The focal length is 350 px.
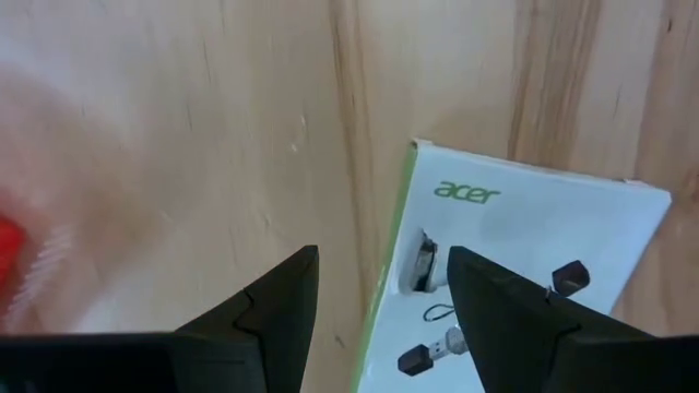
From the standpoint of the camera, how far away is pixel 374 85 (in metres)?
0.139

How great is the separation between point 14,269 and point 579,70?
264mm

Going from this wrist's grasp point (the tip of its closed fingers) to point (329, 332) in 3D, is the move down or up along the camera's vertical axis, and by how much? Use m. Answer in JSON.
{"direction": "down", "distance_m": 0.045}

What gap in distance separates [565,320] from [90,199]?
0.184 meters

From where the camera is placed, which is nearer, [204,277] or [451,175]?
[451,175]

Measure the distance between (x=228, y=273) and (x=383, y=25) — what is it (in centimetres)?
12.7

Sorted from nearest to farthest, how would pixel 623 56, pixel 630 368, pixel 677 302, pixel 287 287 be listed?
pixel 630 368 < pixel 287 287 < pixel 623 56 < pixel 677 302

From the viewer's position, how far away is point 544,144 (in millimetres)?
143

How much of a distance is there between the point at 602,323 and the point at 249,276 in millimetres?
140

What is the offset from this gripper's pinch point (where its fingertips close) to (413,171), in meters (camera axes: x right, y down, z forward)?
(0.014, -0.031, 0.030)

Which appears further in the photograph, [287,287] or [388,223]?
[388,223]

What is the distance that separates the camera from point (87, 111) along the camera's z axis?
0.481 feet

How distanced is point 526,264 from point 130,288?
0.595 ft

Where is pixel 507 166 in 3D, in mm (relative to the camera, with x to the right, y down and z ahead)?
(59, -13, 135)

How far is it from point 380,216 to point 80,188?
0.135 metres

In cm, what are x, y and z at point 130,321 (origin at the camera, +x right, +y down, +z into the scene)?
(-11.1, 6.0, 17.5)

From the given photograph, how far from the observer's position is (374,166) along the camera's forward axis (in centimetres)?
14.8

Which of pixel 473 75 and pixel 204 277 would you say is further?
pixel 204 277

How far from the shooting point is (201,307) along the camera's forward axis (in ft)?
0.564

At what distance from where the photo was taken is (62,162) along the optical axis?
6.04 inches

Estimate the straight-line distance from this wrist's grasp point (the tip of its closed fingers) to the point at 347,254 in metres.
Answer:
0.053

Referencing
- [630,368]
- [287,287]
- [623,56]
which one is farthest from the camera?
[623,56]

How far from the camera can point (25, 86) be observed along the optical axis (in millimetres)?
145

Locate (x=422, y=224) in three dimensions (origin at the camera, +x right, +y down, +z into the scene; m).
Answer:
(0.028, 0.009, 0.141)

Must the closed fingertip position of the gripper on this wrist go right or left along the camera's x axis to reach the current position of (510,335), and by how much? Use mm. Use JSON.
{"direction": "right", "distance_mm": 22}

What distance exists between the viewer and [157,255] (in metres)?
0.165

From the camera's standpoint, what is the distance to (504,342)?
2.93 inches
